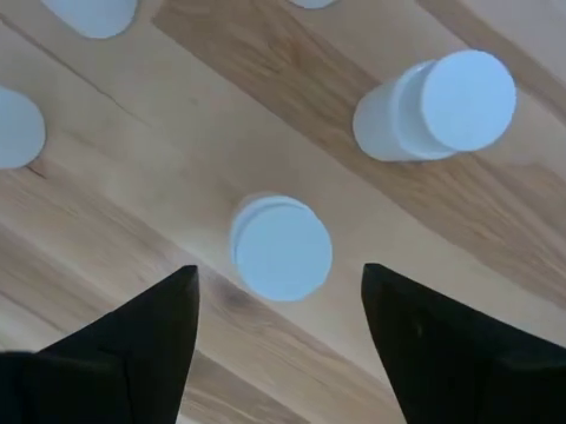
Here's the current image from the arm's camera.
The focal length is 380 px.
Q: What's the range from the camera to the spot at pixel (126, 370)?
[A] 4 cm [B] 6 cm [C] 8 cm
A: B
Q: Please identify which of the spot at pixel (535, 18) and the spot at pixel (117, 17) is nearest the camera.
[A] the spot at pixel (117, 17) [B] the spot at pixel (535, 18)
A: A
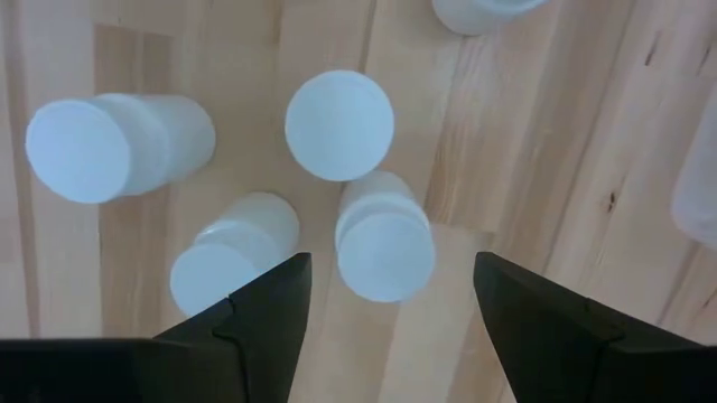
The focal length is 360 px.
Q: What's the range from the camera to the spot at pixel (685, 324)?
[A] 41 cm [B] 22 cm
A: B
